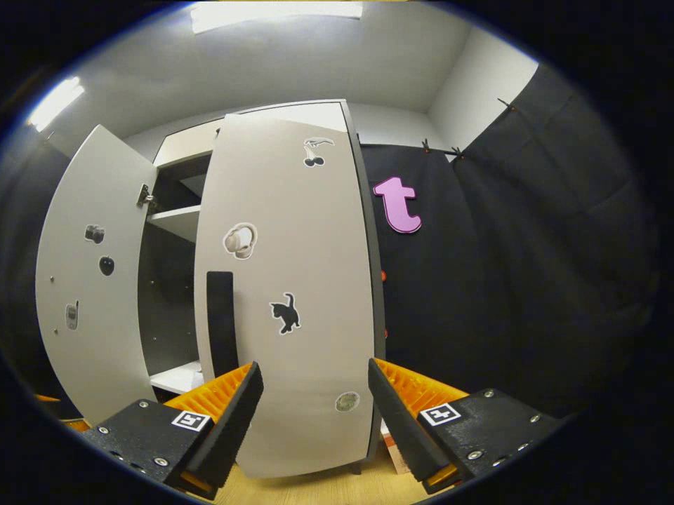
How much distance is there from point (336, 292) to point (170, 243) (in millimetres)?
505

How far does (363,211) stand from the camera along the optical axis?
37.3 cm

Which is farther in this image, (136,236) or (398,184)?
(398,184)

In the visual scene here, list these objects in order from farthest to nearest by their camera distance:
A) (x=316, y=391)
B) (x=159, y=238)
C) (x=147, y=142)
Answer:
(x=147, y=142) > (x=159, y=238) > (x=316, y=391)

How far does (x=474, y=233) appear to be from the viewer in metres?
0.853

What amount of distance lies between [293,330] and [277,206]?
8.51 inches

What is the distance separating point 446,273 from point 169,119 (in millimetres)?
2691

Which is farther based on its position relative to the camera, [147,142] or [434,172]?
[147,142]

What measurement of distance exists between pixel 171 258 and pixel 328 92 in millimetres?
2028

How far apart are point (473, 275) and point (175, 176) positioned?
1.112 m

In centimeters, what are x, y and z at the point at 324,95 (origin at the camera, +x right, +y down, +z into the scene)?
(-5.1, -164.6, 159.1)

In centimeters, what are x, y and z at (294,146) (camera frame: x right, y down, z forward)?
(-7.5, -23.2, 37.9)

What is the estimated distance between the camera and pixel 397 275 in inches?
32.21

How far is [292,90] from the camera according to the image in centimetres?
147.0

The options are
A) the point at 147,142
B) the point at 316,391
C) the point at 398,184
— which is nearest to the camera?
the point at 316,391

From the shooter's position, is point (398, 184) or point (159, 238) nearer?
point (159, 238)

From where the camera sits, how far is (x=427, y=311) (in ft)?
2.529

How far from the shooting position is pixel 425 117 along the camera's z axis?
1713 mm

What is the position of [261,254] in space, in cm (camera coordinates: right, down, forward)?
(-11.0, 0.4, 31.4)

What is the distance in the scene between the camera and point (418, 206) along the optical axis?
90.0 centimetres

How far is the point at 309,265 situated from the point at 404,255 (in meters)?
0.594

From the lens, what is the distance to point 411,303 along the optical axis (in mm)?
785

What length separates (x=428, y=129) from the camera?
5.422ft
